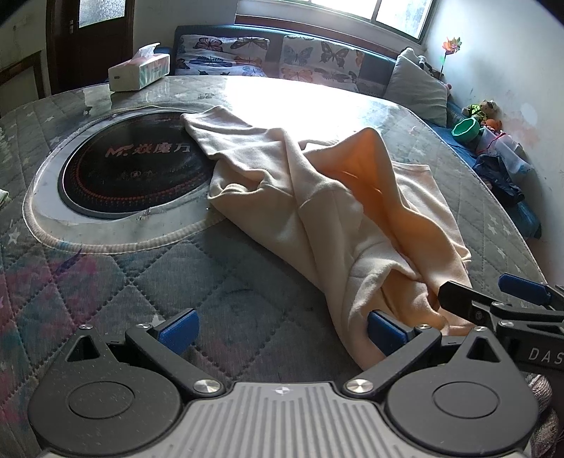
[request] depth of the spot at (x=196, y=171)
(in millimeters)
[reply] 261 mm.
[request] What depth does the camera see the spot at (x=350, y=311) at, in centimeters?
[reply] 15.1 cm.
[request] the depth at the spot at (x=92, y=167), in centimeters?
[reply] 24.0 cm.
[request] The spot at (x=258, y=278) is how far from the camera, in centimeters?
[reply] 18.8 cm.
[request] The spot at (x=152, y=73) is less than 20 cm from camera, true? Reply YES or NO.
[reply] NO.
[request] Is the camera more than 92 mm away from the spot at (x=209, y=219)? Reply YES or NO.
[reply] YES.
